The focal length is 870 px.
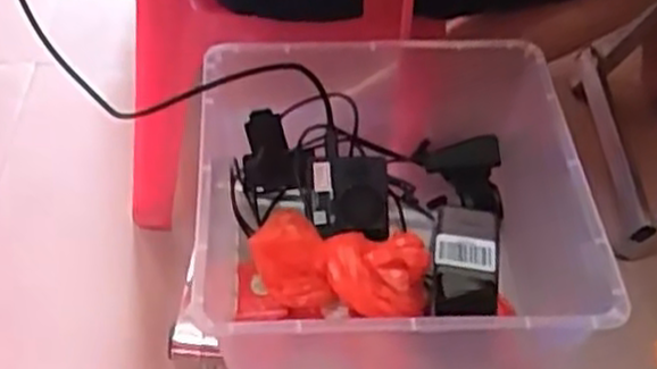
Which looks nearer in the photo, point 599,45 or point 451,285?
point 451,285

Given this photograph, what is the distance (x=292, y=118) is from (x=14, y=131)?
0.571m

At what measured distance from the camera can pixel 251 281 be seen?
29.93 inches

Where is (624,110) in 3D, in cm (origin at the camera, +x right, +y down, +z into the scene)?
(45.3, -11.3, 135.1)

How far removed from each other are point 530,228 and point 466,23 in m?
0.226

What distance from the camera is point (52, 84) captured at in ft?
4.033

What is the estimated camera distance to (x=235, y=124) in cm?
78.2

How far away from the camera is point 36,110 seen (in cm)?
119.7

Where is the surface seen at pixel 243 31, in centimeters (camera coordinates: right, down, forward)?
(-8.3, -15.0, 84.2)

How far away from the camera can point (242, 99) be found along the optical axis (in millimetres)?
759

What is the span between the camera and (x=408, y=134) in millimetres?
883

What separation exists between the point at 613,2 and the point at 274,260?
1.559ft

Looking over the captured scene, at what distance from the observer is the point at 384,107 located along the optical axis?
0.859m

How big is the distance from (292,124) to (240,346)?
0.900ft

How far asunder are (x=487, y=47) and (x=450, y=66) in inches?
1.48

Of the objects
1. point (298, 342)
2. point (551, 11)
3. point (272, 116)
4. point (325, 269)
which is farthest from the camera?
point (551, 11)

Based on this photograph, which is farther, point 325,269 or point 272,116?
point 272,116

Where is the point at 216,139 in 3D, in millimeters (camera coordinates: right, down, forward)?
(-104, -42, 796)

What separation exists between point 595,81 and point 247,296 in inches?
30.19

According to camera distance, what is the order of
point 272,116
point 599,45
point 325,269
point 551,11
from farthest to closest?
point 599,45 → point 551,11 → point 272,116 → point 325,269

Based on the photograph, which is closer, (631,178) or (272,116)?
(272,116)

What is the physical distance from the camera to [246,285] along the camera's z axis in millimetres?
767

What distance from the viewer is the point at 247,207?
33.39 inches
